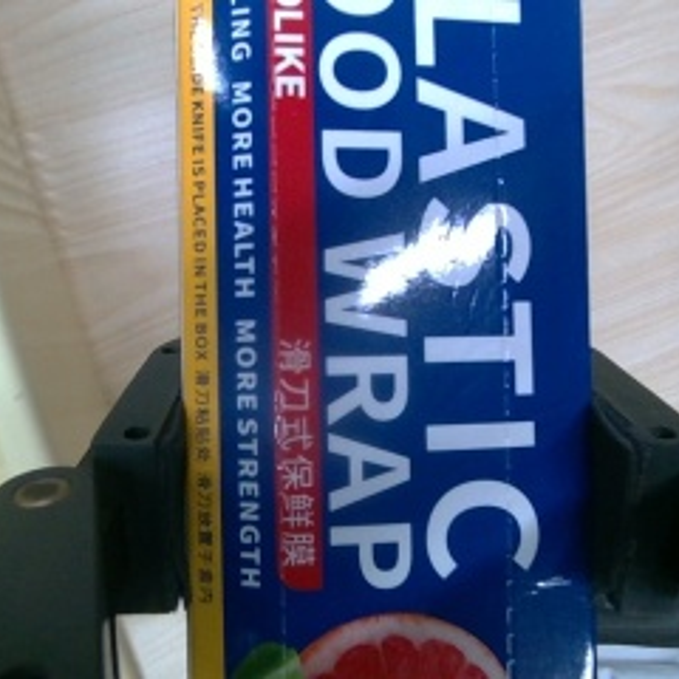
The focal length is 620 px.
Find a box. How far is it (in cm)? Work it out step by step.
Pixel: (389, 374)
Edges: (184, 343), (585, 334)
Size in pixels = sqrt((585 - 184)^2 + (343 - 334)^2) = 401 px
Physical size: about 5.3 cm
Depth = focal length * physical size / size in pixels = 620 * 5.3 / 401 = 8.2 cm
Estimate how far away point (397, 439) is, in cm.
7.9
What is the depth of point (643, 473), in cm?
7.3
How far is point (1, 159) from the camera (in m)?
0.25
